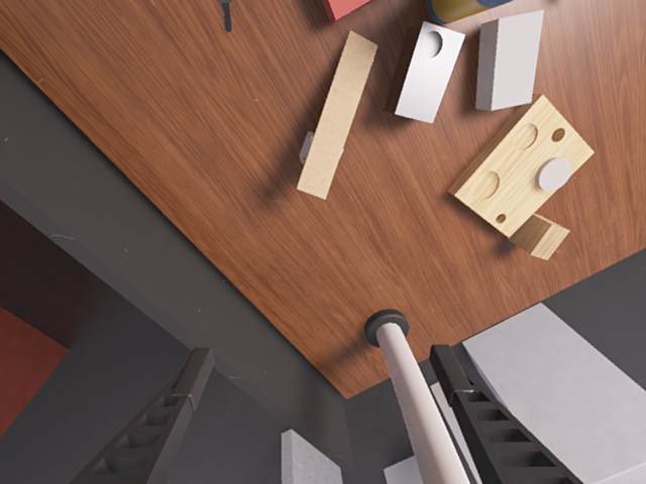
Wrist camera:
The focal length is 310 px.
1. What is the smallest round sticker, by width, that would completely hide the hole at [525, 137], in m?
0.038 m
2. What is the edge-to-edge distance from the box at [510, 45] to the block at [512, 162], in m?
0.016 m
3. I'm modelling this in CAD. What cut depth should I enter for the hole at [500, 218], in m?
0.015 m
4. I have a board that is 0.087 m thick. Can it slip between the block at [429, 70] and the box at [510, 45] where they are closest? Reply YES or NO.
NO
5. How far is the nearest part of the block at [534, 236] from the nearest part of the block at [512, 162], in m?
0.007 m
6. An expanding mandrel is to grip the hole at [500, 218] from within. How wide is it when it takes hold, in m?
0.019 m
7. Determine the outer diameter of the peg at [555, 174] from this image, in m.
0.052 m
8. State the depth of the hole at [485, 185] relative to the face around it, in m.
0.005 m
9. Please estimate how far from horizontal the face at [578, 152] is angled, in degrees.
0°
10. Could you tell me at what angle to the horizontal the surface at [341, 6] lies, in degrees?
0°
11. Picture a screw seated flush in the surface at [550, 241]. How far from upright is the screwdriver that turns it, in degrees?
0°
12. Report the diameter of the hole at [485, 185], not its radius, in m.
0.048 m
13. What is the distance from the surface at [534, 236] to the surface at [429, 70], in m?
0.333 m
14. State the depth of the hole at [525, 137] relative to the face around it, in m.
0.005 m
